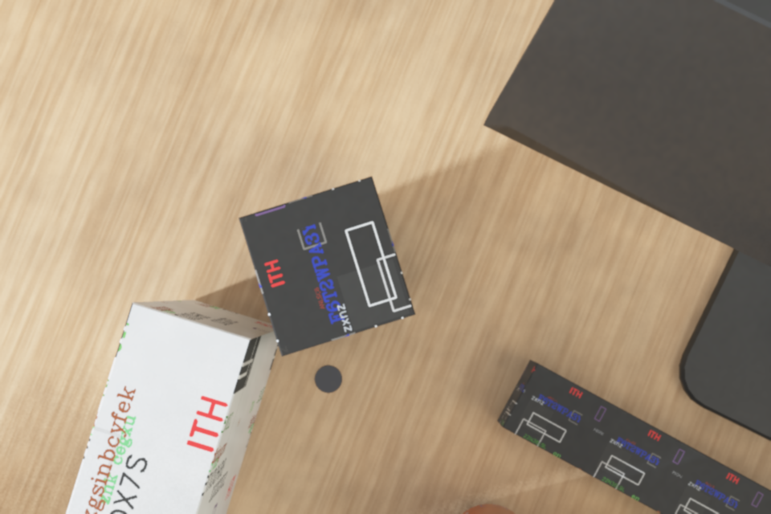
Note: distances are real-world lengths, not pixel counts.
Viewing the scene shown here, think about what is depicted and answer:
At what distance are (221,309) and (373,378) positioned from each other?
0.11 m

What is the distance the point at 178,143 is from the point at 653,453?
36.2 centimetres

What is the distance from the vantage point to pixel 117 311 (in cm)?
82.4

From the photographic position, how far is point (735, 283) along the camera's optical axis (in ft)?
2.67

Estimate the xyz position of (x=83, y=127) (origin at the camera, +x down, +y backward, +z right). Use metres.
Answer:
(-0.085, -0.828, -0.198)

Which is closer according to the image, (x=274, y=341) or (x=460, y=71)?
(x=274, y=341)

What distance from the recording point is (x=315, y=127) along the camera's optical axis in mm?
828

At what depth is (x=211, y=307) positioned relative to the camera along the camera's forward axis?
793mm

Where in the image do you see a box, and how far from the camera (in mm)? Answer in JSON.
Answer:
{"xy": [327, 266], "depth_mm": 625}

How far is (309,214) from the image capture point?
626 mm

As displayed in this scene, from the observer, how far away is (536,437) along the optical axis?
2.565ft

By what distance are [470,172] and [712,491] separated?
25.3 cm

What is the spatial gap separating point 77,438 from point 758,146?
525 mm

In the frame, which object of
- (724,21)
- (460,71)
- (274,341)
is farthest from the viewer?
(460,71)

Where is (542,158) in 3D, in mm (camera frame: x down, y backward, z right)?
(-64, -827, 103)

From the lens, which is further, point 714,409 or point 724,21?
point 714,409

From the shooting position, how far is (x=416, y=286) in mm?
825

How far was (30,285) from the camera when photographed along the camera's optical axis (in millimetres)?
825
